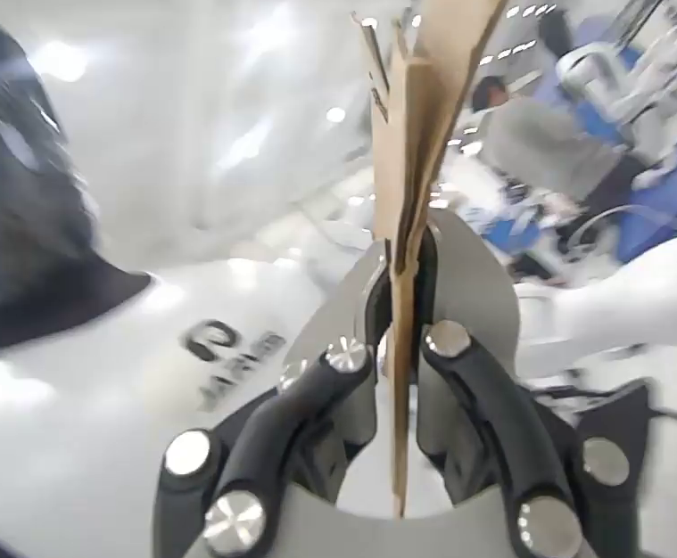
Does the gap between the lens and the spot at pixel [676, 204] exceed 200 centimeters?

no

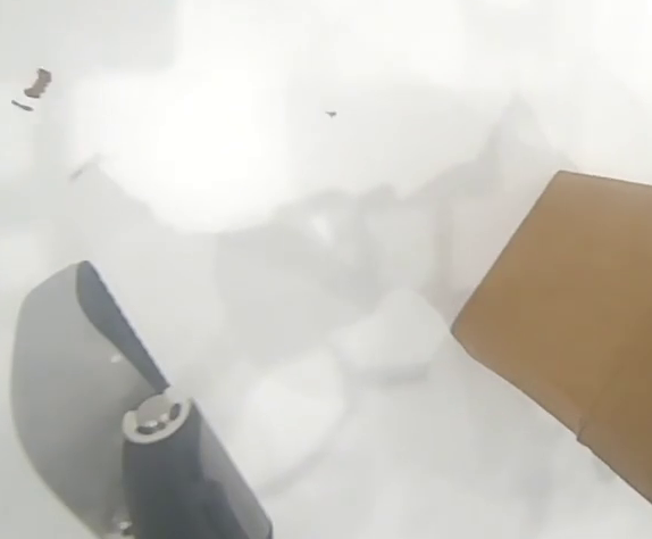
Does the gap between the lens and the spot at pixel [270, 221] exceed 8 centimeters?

yes

